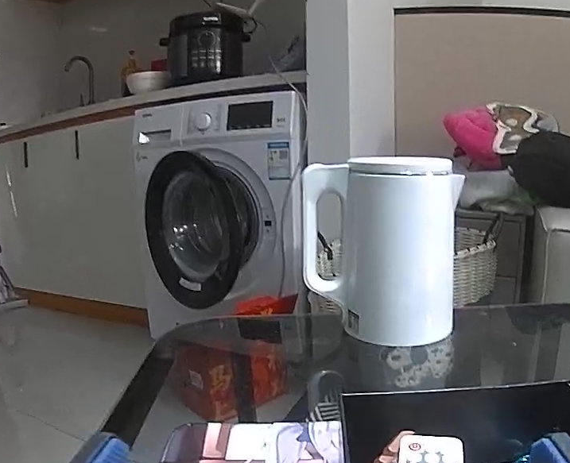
> Please report the distance between the lens and the point at <65, 225>. Measure in metres.
2.03 m.
> Estimate the distance from the camera to the point at <230, 136>. Measure in metres.
1.44 m.
> Which is the closer of the two, the point at <439, 239> or the point at <347, 36>?
The point at <439, 239>.
> In this picture, how far from the camera is the point at <535, 93>? Measure in metres.
1.55 m.
> From where this photo was taken, how far away is the point at <138, 147>? Measure in metres.
1.60 m.
> Estimate the distance from the camera to the point at <263, 142>. Measure in metres.
1.40 m.
> Quick check: how far is the point at <347, 36> from the point at <439, 239>? Measure in metres.
0.91 m.
> For the log: distance between the point at <65, 225> and the point at <138, 147>? Measure in metres.
0.69 m.
